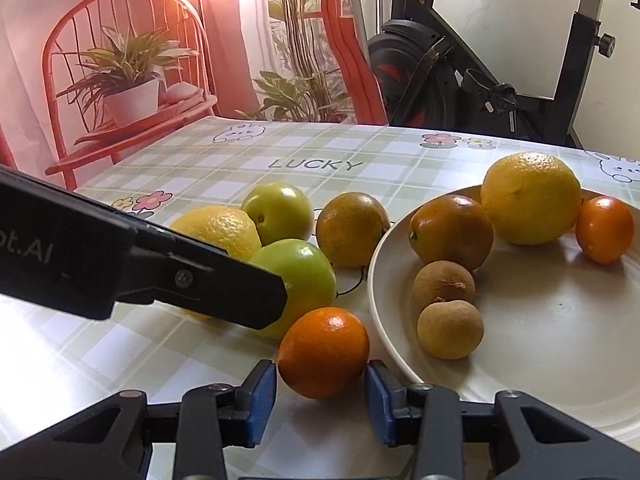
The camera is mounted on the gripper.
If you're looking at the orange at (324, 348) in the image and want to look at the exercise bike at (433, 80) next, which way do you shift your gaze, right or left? right
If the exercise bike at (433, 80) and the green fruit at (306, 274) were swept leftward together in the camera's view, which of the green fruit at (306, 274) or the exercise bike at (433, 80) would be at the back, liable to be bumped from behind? the exercise bike
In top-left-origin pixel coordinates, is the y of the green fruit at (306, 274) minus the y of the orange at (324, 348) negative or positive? negative
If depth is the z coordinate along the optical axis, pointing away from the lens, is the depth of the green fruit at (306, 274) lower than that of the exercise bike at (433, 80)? yes
